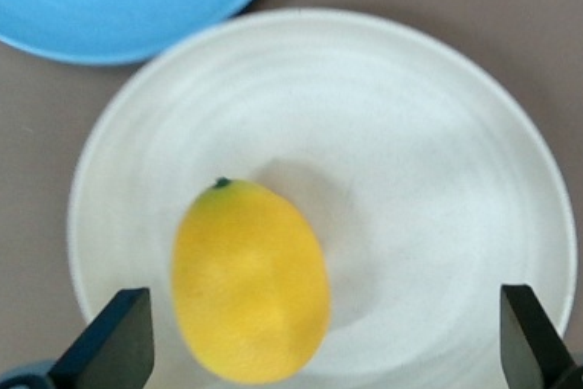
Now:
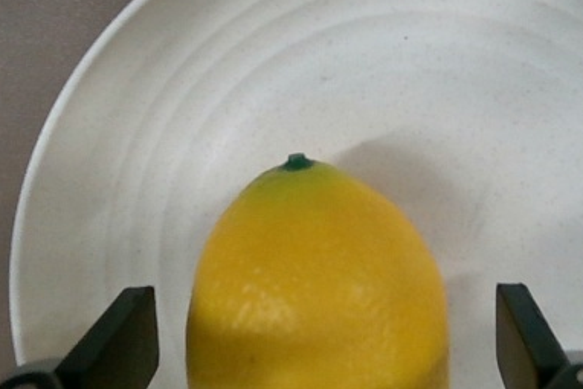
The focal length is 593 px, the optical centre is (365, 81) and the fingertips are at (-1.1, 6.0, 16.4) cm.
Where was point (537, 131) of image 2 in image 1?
[380, 142]
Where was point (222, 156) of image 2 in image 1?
[188, 175]
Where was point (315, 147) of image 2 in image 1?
[244, 164]
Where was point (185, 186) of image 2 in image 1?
[169, 195]
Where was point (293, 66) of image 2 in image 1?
[224, 117]
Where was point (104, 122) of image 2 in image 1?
[113, 165]
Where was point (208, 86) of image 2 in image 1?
[173, 135]
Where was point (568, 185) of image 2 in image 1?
[404, 173]
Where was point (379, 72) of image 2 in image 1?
[276, 115]
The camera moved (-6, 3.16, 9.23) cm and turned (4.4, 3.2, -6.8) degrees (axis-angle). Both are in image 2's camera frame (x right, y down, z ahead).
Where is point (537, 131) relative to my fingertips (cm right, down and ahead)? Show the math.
Match in image 1: (380, 142)
Lens distortion: small
Corrected for the turn = (380, 142) rotated by (-4.4, -3.2, 6.8) degrees = (337, 188)
Disparity in x = 337 - 537 = -200 px
Pixels from centre = 337 - 365 = -28 px
Depth = (focal length * move right - pixels from centre * move ahead) / disparity = (593 * (-6) - (-28) * 9.23) / (-200) = (-3558 - (-258.44)) / (-200) = -3299.56 / (-200) = 16.5 cm
Right of the camera = (x - centre x) * depth / focal length = (537 - 365) * 16.5 / 593 = 4.8 cm
Down from the camera = (y - centre y) * depth / focal length = (131 - 81) * 16.5 / 593 = 1.4 cm
Offset = (right, down, depth) - fingertips = (4.8, 1.4, 16.5) - (-1.1, 6.0, 16.4) = (5.9, -4.6, 0.1) cm
Between the fingers? no
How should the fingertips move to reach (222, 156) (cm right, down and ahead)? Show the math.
Match in image 1: (188, 175)
Lens distortion: small
Corrected for the turn = (188, 175) rotated by (-4.4, -3.2, 6.8) degrees = (135, 200)
Disparity in x = 135 - 222 = -87 px
Pixels from centre = 135 - 365 = -230 px
Depth = (focal length * move right - pixels from centre * move ahead) / disparity = (593 * (-6) - (-230) * 9.23) / (-87) = (-3558 - (-2122.9)) / (-87) = -1435.1 / (-87) = 16.5 cm
Right of the camera = (x - centre x) * depth / focal length = (222 - 365) * 16.5 / 593 = -4.0 cm
Down from the camera = (y - centre y) * depth / focal length = (156 - 81) * 16.5 / 593 = 2.1 cm
Offset = (right, down, depth) - fingertips = (-4.0, 2.1, 16.5) - (-1.1, 6.0, 16.4) = (-2.9, -3.9, 0.1) cm
Between the fingers? no
